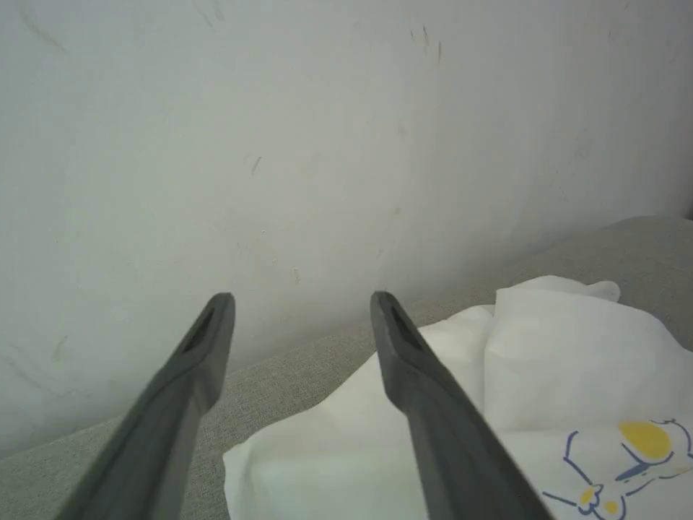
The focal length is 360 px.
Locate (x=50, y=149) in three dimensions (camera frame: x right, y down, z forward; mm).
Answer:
(-189, -71, 206)

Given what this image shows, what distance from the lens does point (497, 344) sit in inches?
10.88

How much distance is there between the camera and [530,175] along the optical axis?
1.389ft

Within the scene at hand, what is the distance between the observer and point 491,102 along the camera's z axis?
0.340m

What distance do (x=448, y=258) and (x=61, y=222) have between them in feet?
1.251

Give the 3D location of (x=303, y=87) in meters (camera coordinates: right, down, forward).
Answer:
(-0.032, -0.127, 0.256)

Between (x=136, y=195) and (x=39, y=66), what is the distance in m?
0.094

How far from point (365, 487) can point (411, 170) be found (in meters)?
0.259

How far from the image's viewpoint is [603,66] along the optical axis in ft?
1.243

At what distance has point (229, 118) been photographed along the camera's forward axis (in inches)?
9.64

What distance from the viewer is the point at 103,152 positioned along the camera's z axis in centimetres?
22.1

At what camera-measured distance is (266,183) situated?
0.285m

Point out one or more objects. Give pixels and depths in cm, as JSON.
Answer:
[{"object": "wall", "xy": [144, 145], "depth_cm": 23.0}]

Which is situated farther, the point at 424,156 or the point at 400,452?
the point at 424,156

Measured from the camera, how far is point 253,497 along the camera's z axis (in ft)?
0.631

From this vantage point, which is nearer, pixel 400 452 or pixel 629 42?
pixel 400 452

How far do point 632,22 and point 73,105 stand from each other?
0.519 meters
